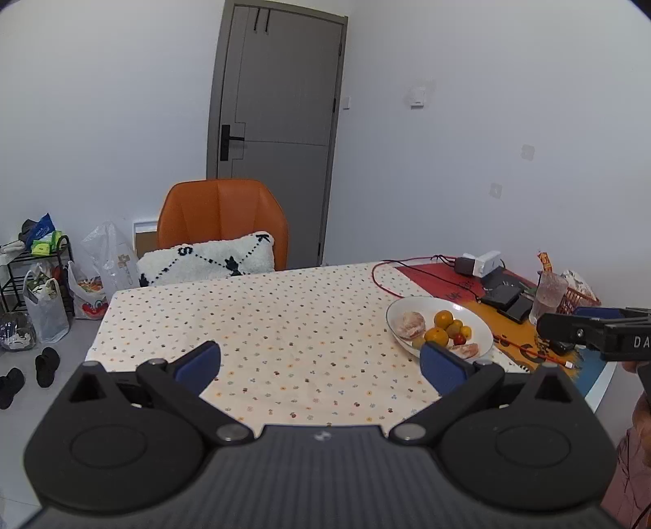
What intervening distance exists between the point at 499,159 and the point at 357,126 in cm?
106.0

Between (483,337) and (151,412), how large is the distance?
1.819ft

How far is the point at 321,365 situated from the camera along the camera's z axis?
1.448 ft

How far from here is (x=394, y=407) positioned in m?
0.372

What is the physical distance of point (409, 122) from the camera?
1331 mm

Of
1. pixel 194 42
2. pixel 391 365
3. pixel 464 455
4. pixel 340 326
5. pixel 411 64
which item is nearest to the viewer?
pixel 464 455

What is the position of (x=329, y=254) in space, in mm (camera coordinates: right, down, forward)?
(54, -130, 2269)

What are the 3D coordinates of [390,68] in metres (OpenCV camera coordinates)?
(0.378, -1.129, 1.372)

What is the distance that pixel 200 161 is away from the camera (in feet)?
5.629

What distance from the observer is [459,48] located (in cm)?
94.3

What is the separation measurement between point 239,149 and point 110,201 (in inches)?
35.78

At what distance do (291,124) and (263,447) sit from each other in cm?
207.8

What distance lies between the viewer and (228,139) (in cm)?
172.5

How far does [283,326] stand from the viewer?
524mm

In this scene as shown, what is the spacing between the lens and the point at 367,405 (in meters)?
0.374

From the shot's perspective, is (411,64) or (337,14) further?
(337,14)

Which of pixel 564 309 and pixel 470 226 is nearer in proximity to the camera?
pixel 564 309

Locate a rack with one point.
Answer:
(42, 257)
